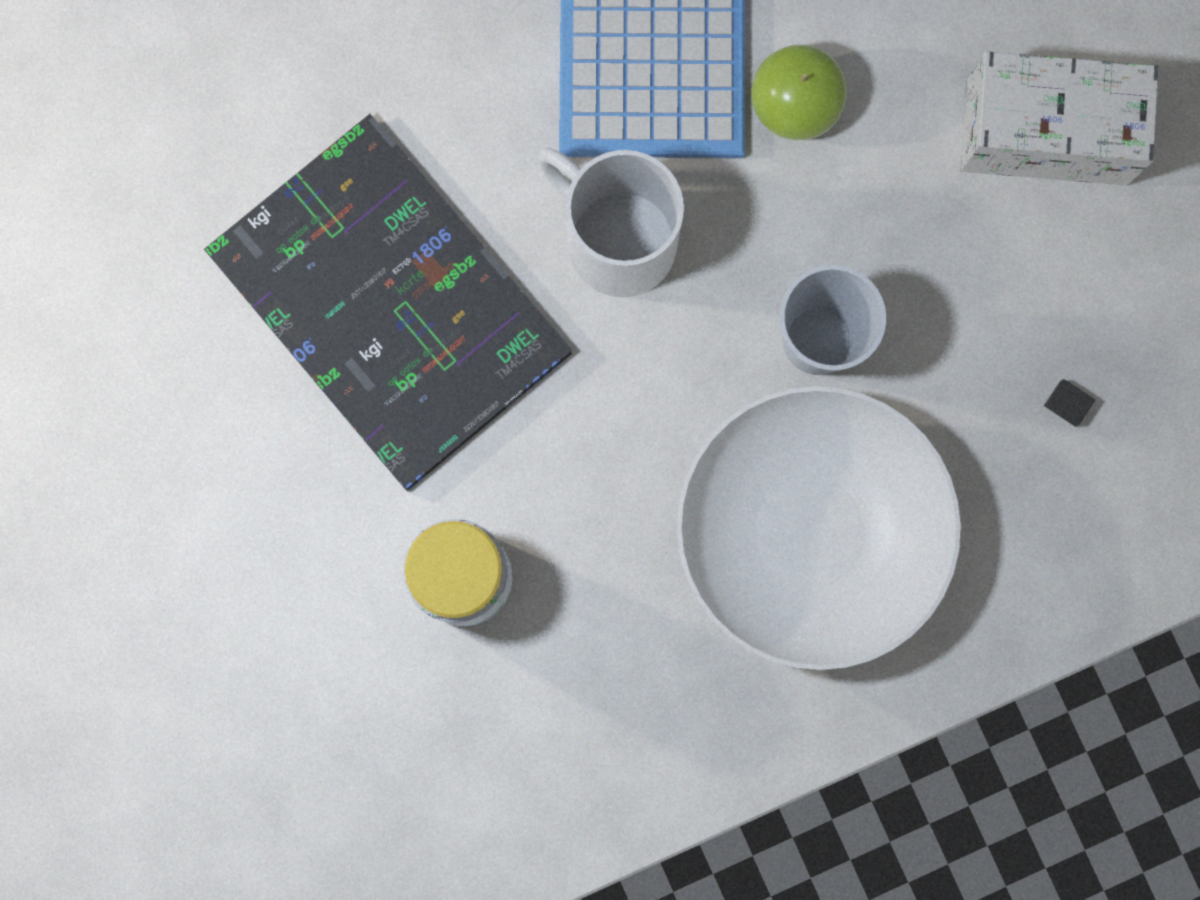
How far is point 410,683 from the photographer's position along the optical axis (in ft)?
4.598

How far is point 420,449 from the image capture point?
140.2 cm

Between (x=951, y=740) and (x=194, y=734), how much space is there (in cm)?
116.2

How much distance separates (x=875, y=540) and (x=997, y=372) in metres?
0.147

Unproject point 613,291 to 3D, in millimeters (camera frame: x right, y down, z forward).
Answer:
(9, -110, 1412)

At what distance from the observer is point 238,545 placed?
1412mm

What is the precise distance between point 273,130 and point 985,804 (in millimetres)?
1272

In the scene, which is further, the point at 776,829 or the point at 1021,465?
the point at 776,829

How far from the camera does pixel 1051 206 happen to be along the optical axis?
1.439 metres

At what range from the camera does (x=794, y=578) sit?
1.406 m

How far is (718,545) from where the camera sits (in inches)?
55.06

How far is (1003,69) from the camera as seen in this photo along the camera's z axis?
1377 mm

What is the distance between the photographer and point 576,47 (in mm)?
1433

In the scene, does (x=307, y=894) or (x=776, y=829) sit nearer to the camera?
(x=307, y=894)

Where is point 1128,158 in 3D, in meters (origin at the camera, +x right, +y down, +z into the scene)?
(0.354, -0.196, 1.371)

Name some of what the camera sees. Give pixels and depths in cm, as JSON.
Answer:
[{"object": "bowl", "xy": [818, 528], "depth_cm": 141.0}, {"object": "cup", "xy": [831, 319], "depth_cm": 142.6}]

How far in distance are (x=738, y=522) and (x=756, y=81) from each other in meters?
0.304
